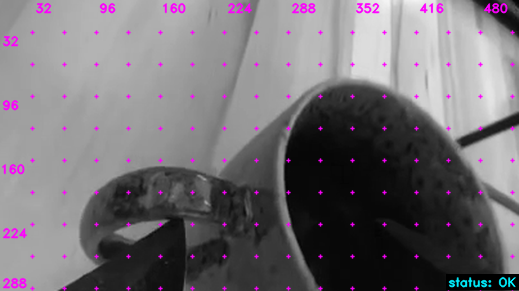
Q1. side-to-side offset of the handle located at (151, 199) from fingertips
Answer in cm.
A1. left 3.4 cm

